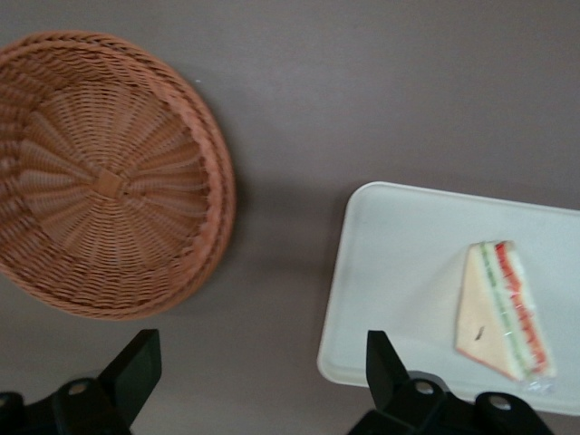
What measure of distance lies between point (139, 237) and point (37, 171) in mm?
132

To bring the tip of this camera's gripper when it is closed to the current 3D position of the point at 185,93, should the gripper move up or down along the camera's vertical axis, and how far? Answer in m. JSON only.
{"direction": "up", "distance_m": 0.171}

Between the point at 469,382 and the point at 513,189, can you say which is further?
the point at 469,382

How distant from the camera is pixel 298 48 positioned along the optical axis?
36.3cm

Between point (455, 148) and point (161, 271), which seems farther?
point (161, 271)

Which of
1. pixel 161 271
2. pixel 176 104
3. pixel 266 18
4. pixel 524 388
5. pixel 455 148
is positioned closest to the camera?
pixel 176 104

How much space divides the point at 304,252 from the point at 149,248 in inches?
7.24

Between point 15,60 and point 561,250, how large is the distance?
1.988 ft

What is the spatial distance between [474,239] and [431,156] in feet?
0.367

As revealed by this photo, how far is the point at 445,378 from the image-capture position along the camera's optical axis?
458mm

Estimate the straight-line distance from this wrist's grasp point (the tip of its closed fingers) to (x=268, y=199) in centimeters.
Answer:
25.3

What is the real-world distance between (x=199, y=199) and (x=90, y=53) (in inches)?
6.76

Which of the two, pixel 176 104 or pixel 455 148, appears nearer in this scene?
pixel 176 104

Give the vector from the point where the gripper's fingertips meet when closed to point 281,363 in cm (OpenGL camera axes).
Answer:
(-0.3, -13.4, -29.8)

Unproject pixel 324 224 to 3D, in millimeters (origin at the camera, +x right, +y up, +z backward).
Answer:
(38, -2, -410)

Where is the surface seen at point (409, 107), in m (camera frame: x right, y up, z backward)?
(0.124, 0.123, -0.374)

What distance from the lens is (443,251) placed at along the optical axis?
413mm

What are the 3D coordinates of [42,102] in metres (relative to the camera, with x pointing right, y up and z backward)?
(-0.267, 0.127, -0.372)

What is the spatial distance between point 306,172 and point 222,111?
113 millimetres

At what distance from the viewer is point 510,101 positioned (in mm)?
369

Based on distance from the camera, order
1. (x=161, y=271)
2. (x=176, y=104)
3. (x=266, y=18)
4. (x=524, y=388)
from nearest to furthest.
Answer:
(x=176, y=104)
(x=266, y=18)
(x=161, y=271)
(x=524, y=388)

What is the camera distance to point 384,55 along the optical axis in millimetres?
362

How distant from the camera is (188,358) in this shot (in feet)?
1.521

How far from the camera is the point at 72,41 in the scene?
0.317 meters

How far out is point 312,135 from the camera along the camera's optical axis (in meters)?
0.385

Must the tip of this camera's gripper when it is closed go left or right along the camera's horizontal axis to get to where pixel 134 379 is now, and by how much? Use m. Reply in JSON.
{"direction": "left", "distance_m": 0.044}

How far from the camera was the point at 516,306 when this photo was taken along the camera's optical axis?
38.1 cm
